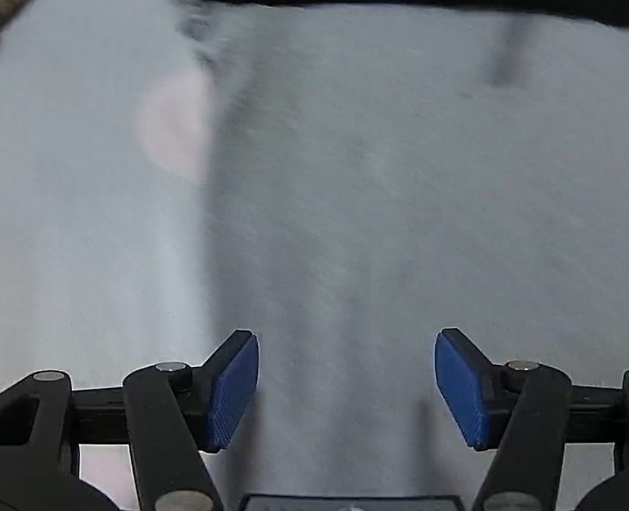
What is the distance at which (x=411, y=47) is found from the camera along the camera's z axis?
0.889ft

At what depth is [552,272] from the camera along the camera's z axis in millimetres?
212

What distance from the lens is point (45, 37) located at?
25.6 centimetres

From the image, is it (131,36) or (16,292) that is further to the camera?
(131,36)

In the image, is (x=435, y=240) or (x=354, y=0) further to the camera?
(x=354, y=0)

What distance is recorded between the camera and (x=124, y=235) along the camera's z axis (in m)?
0.206

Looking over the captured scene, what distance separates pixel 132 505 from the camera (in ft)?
0.520

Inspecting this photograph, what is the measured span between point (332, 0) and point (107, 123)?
0.140 m

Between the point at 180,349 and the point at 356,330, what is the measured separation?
61mm

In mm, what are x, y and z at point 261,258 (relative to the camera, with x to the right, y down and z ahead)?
(-19, 1, 206)

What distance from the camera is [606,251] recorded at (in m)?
0.219

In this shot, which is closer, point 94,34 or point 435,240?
point 435,240

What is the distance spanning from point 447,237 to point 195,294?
0.323 ft

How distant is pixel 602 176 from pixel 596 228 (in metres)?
0.032

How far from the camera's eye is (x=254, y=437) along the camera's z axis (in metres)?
0.173

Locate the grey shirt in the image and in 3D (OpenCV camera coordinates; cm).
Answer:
(347, 159), at (1.3, -4.0, 23.2)

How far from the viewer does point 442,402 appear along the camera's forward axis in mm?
184

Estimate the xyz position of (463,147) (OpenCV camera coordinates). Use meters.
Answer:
(0.066, -0.048, 0.239)
